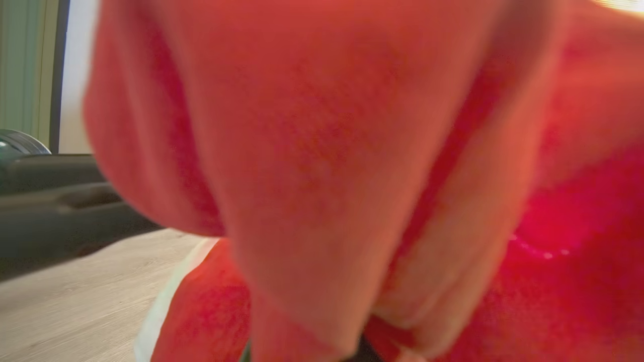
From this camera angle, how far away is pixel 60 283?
723 mm

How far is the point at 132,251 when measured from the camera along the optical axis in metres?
0.95

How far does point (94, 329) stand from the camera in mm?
627

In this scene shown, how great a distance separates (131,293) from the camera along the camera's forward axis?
2.537 feet

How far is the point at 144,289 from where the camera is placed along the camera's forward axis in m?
0.80

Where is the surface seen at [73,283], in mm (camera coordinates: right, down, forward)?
(-766, 318, 735)

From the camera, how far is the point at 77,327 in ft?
2.02

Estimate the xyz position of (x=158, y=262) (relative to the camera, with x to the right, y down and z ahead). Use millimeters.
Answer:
(-623, 313, 943)

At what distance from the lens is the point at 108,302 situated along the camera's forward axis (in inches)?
28.15

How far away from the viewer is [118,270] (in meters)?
0.84

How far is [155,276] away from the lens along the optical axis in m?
0.87
